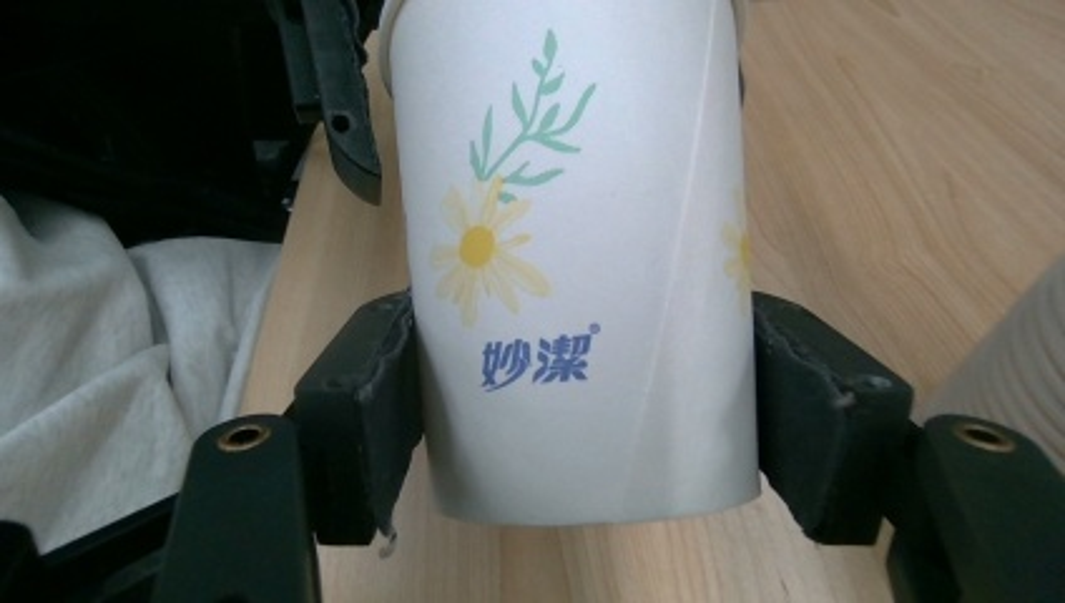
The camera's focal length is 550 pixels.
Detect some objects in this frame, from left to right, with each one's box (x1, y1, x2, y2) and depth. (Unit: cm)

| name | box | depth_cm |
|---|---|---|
| light gray cloth | [0, 196, 279, 550] | 25.6 |
| gray ribbed cup | [919, 256, 1065, 472] | 13.5 |

